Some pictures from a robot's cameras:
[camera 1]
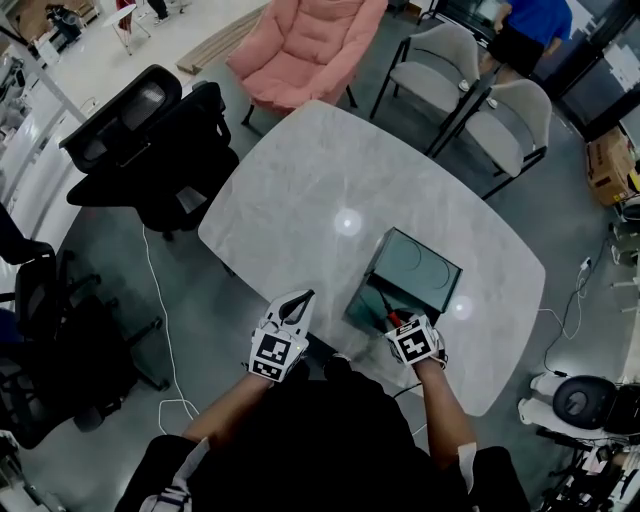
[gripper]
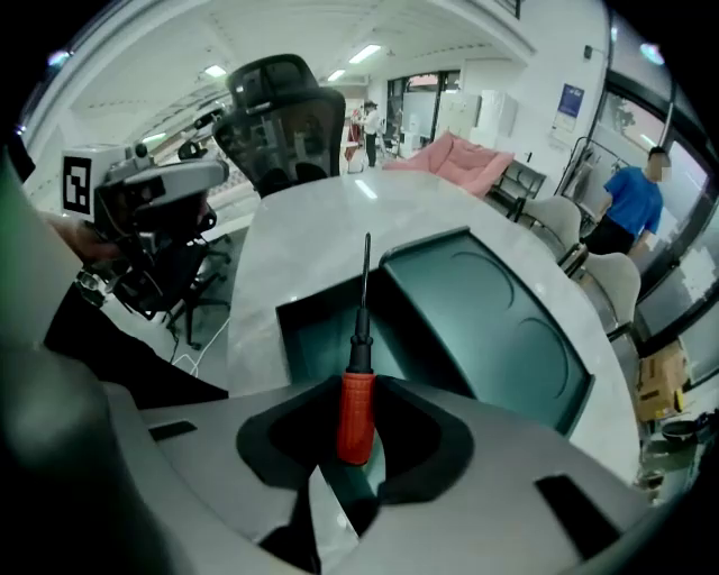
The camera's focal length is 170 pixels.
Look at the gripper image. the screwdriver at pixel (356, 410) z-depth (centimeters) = 9.4
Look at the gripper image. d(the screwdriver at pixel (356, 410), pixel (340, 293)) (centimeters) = 12.7
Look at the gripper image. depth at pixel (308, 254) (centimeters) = 29.4
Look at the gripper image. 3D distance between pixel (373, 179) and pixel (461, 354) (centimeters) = 57.6
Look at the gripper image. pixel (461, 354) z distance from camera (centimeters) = 12.1
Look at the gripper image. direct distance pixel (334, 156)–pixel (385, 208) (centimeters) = 43.7
